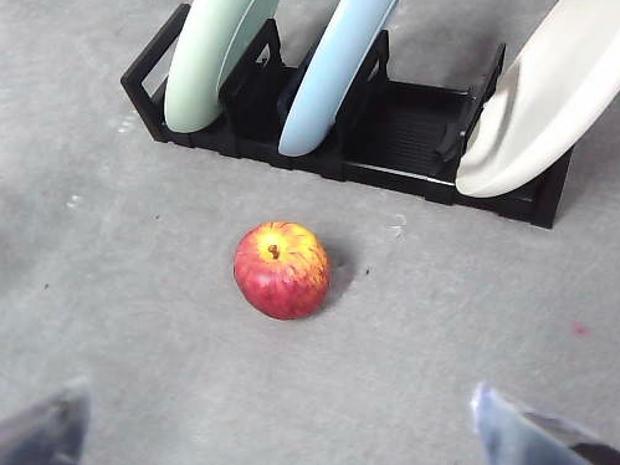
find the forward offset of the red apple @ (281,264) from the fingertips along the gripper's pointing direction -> Still 27.0 centimetres.
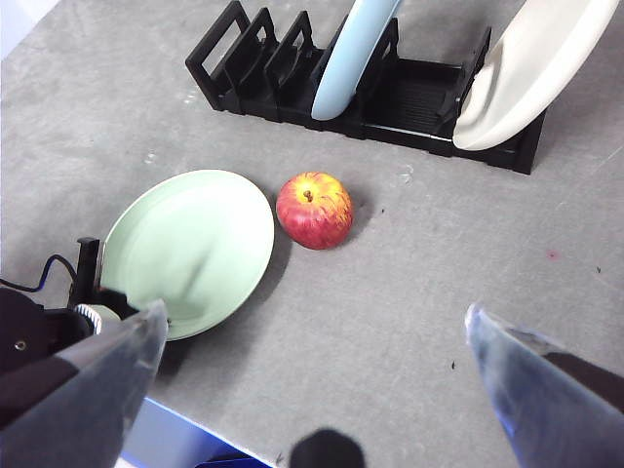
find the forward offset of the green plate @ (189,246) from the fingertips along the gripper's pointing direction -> Still 33.7 centimetres.
